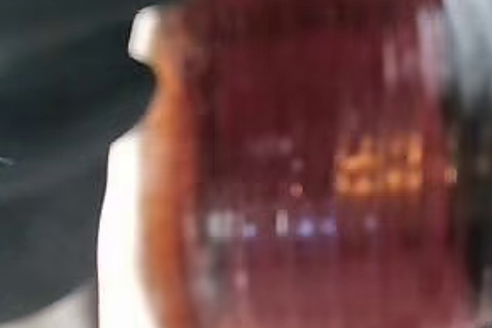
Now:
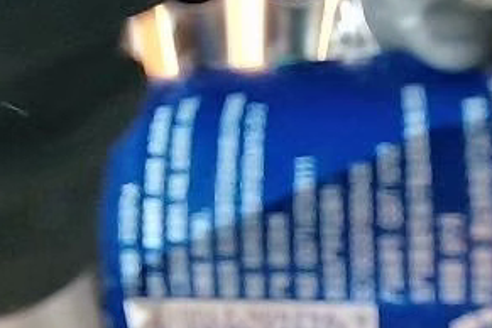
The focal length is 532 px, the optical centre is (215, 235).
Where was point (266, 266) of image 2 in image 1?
moved
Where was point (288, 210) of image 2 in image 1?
moved
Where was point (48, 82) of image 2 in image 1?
on the gripper
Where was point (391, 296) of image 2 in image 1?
moved
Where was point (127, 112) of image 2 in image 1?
on the gripper
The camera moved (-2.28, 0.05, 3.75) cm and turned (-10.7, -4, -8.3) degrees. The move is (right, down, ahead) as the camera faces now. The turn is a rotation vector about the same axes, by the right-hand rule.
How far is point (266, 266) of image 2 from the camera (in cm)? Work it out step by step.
In image 1: it moved, so can't triangulate
Depth ≈ 8.5 cm
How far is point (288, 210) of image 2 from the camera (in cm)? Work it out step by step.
In image 1: it moved, so can't triangulate
Depth ≈ 8.4 cm
